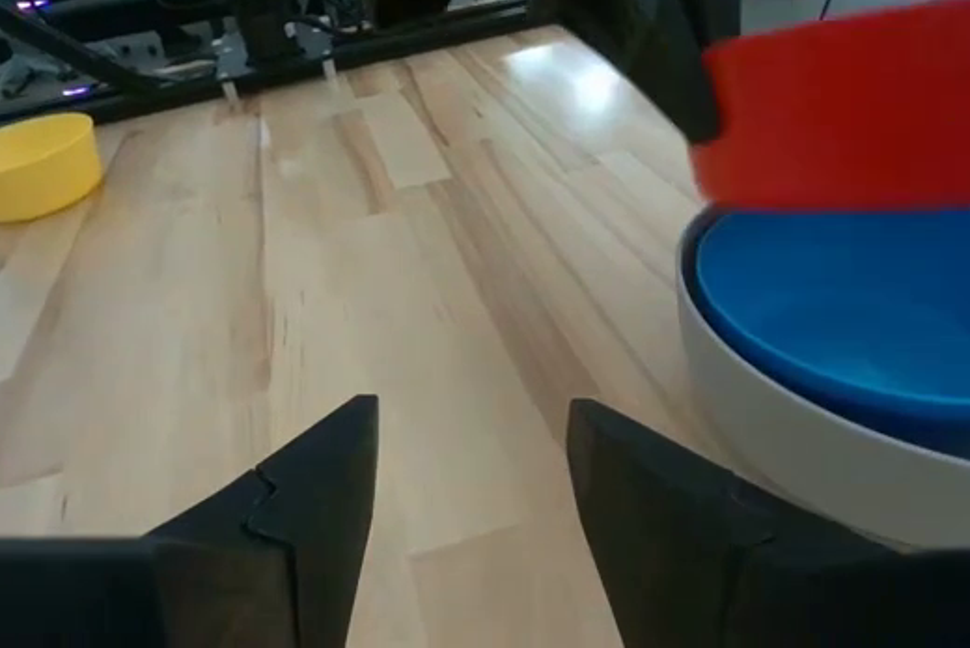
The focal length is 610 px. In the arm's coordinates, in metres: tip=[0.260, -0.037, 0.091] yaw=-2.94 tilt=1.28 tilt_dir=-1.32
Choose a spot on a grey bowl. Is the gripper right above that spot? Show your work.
Grey bowl: pixel (806, 441)
Spot straight below the gripper: below the image
Gap right in the image ≈ 0.088 m
Gap up in the image ≈ 0.036 m
Image right, in the arm's axes = (cos(yaw), sin(yaw)) = (cos(-2.94), sin(-2.94)) = (-0.980, -0.200)
Image up, in the arm's axes = (-sin(yaw), cos(yaw)) = (0.200, -0.980)
Move = gap right · image right + gap up · image up = 0.088 · (-0.980, -0.200) + 0.036 · (0.200, -0.980) = (-0.079, -0.053) m
New position = tip + move = (0.260, -0.037) + (-0.079, -0.053) = (0.181, -0.090) m
Length of the move = √((-0.079)² + (-0.053)²) = 0.095 m
Lined up (within 0.02 m)? 0.095 ≥ 0.02, so no
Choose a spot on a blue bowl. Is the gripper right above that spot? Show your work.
Blue bowl: pixel (862, 322)
Spot straight below the gripper: below the image
Gap right in the image ≈ 0.149 m
Gap up in the image ≈ 0.108 m
Image right, in the arm's axes = (cos(yaw), sin(yaw)) = (cos(-2.94), sin(-2.94)) = (-0.980, -0.200)
Image up, in the arm's axes = (-sin(yaw), cos(yaw)) = (0.200, -0.980)
Move = gap right · image right + gap up · image up = 0.149 · (-0.980, -0.200) + 0.108 · (0.200, -0.980) = (-0.124, -0.136) m
New position = tip + move = (0.260, -0.037) + (-0.124, -0.136) = (0.136, -0.173) m
Length of the move = √((-0.124)² + (-0.136)²) = 0.184 m
Lined up (within 0.02 m)? 0.184 ≥ 0.02, so no
